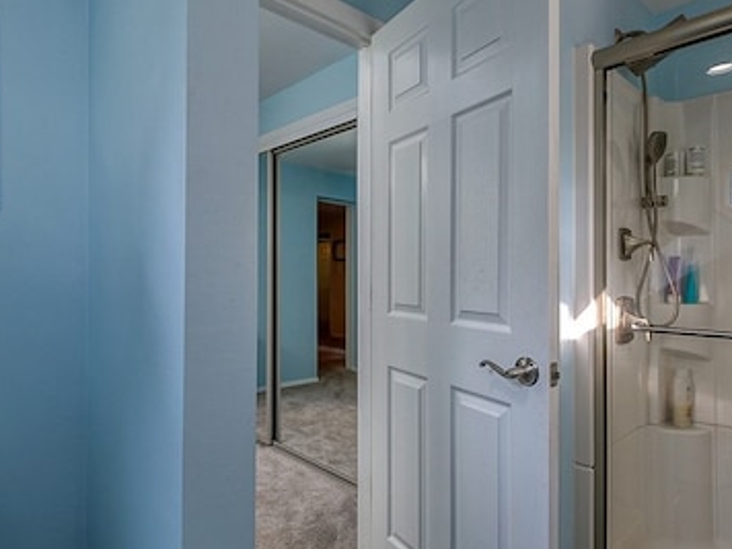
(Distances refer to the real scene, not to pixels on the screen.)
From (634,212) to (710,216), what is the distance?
17.0 inches

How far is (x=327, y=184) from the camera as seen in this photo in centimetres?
452

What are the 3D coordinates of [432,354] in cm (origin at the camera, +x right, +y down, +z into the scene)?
(18, 25, 146)

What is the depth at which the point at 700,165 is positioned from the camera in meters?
2.20

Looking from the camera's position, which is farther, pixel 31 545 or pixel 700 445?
pixel 700 445

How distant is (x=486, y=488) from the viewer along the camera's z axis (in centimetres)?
129

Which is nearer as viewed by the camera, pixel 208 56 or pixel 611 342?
pixel 208 56

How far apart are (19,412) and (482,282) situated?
47.0 inches

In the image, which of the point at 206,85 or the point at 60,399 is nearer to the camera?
the point at 206,85

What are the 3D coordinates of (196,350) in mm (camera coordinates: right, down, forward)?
(-256, 112, 609)

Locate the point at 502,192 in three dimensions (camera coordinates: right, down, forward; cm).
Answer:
(33, -22, 125)

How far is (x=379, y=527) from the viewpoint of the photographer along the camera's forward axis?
66.1 inches

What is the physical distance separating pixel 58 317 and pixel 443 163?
115cm

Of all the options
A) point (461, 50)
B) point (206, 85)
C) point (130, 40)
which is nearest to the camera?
point (206, 85)

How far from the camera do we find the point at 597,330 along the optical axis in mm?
1768

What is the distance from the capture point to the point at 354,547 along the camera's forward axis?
191 cm

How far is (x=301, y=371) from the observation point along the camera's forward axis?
437cm

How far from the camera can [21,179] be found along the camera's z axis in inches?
33.6

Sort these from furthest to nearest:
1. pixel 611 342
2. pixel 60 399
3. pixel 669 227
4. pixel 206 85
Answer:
pixel 669 227 → pixel 611 342 → pixel 60 399 → pixel 206 85

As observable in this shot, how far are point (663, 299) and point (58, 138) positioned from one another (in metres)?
2.34

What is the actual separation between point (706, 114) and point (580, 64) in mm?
859

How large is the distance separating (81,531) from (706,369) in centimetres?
246

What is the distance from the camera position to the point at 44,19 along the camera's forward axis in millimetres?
888
